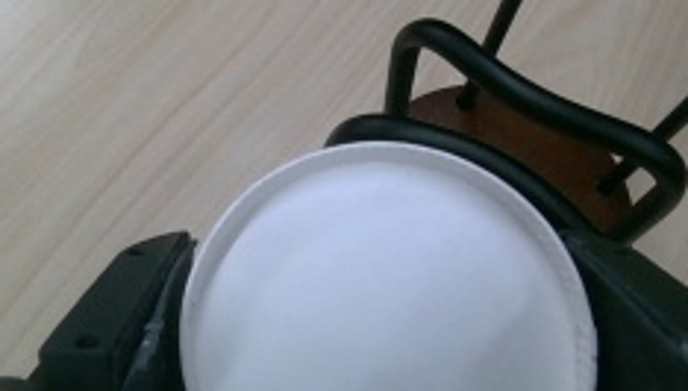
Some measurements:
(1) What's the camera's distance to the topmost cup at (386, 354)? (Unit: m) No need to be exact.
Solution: 0.07 m.
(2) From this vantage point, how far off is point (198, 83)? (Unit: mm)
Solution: 277 mm.
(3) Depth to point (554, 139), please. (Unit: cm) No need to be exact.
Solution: 26 cm.
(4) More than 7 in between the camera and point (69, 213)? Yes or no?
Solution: Yes.
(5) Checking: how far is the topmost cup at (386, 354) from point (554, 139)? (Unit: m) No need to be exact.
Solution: 0.21 m.
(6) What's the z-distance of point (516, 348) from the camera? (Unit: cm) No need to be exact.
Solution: 7 cm.
